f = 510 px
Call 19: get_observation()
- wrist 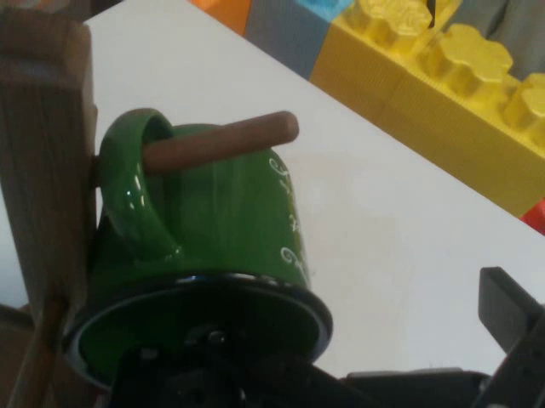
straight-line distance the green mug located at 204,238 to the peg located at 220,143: 3.2 cm
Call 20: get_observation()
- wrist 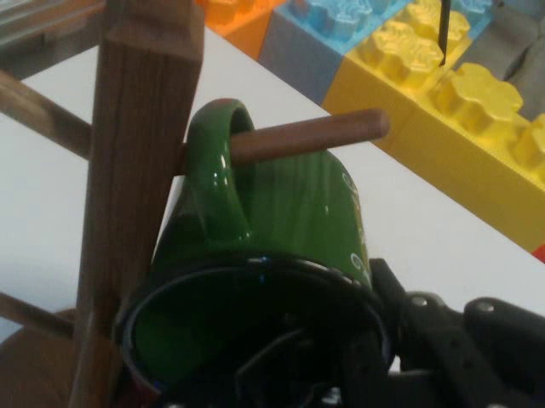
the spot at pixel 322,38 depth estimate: 89.1 cm
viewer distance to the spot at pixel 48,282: 40.0 cm
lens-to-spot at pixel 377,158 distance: 58.8 cm
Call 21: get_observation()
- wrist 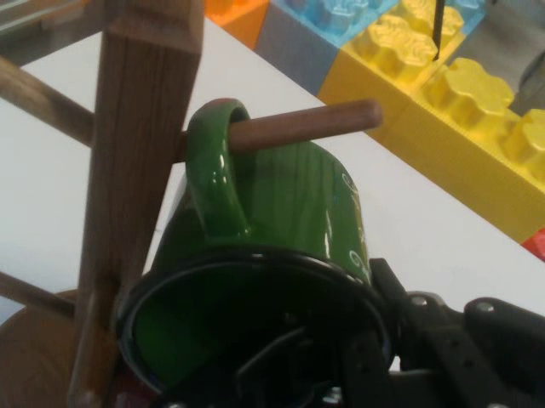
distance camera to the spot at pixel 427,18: 95.0 cm
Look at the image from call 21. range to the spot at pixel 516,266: 55.7 cm
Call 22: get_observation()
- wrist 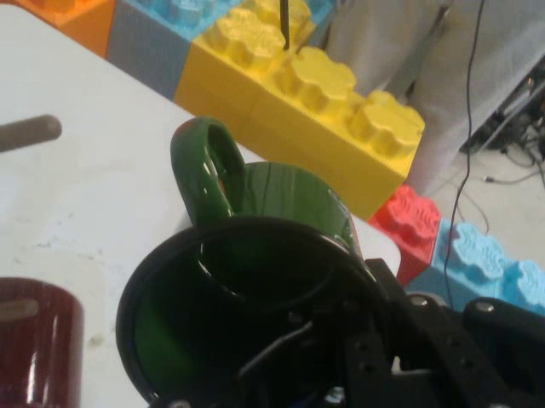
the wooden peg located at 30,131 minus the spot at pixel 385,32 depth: -86.3 cm
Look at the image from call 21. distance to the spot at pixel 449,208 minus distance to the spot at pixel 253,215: 43.0 cm
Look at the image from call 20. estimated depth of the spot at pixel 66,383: 33.9 cm
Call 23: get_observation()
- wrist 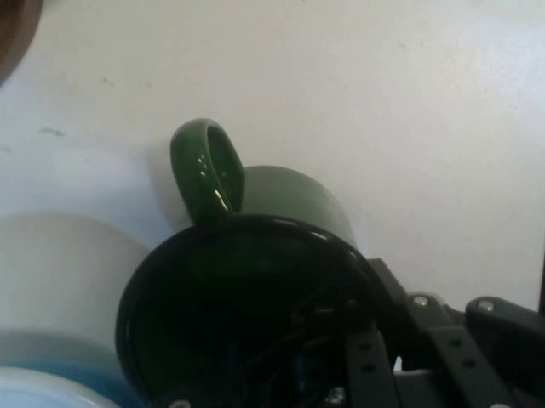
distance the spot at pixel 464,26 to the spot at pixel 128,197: 17.3 cm
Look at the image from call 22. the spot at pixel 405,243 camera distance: 104.7 cm
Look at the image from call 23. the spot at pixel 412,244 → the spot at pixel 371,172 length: 4.0 cm
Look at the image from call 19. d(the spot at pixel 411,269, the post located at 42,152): 42.1 cm
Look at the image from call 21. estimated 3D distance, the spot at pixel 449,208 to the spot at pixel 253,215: 47.5 cm
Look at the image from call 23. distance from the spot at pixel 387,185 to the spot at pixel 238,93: 8.2 cm
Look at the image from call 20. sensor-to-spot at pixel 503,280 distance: 53.0 cm
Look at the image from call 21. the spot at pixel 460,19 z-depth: 102.1 cm
